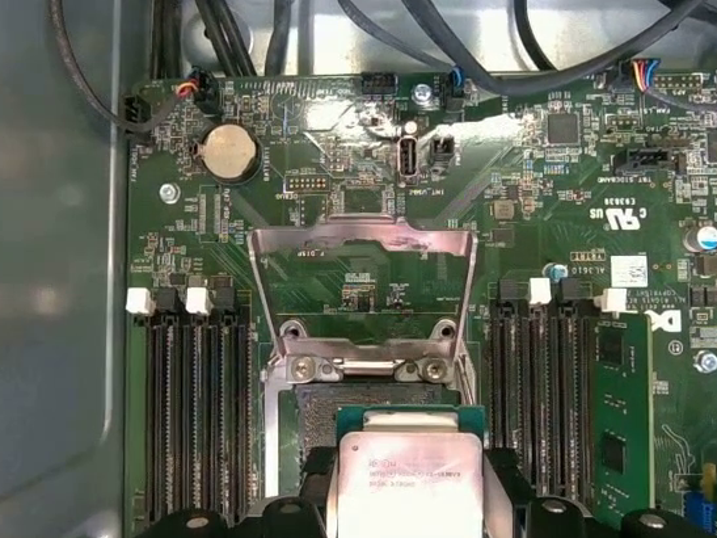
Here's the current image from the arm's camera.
<question>Distance to the point at x=195, y=38 exceeds distance to the point at x=500, y=482 by how much, in centimeters? Leave out the unit.</question>
<answer>8.4</answer>
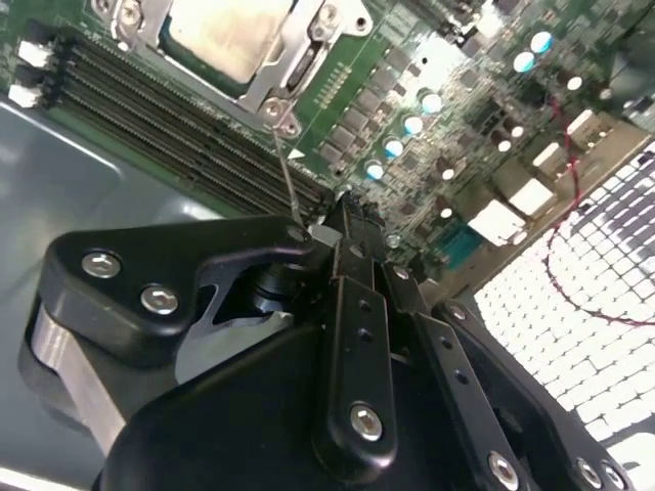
<question>Distance to the point at x=252, y=208 exceeds distance to the point at x=148, y=79 by how much, in centimeters? Leave out the unit.</question>
<answer>3.7</answer>
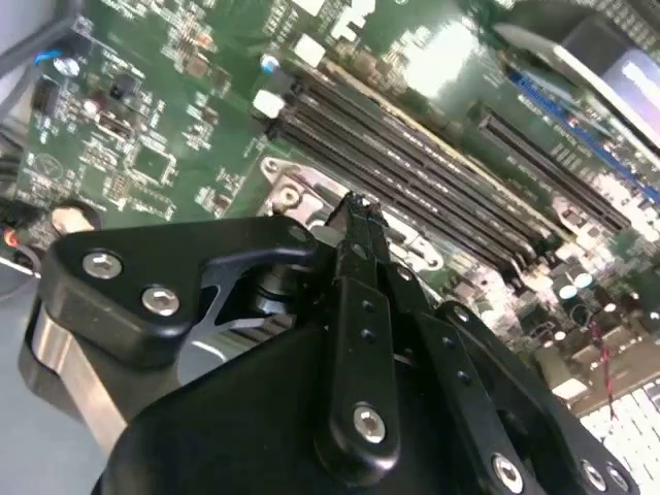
<question>Distance to the point at x=120, y=27 exceeds distance to the point at x=431, y=425 by how much, in centimeters? Leave out the unit.</question>
<answer>7.3</answer>
